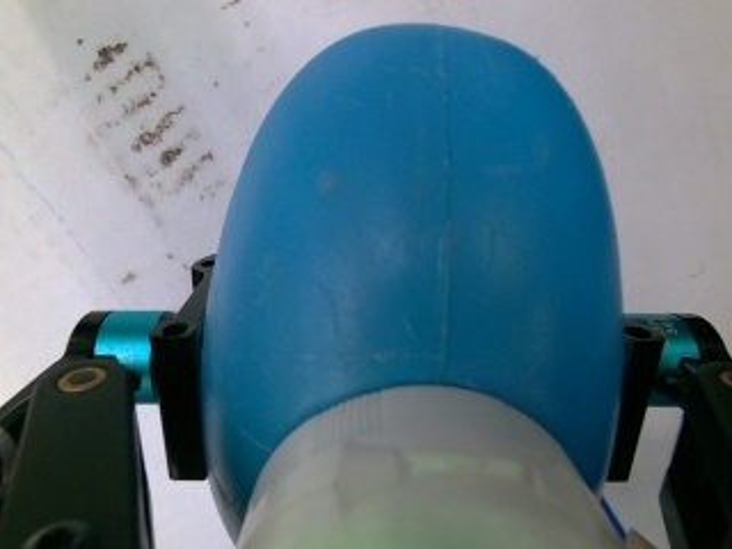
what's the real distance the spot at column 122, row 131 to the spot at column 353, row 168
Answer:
around 7.0 inches
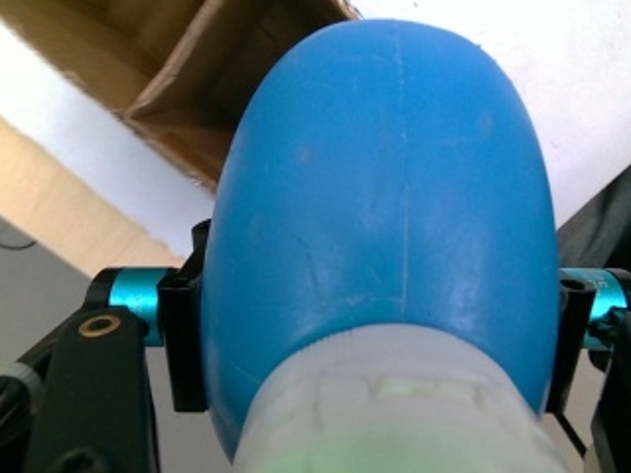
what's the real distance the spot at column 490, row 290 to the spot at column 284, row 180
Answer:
around 1.5 inches
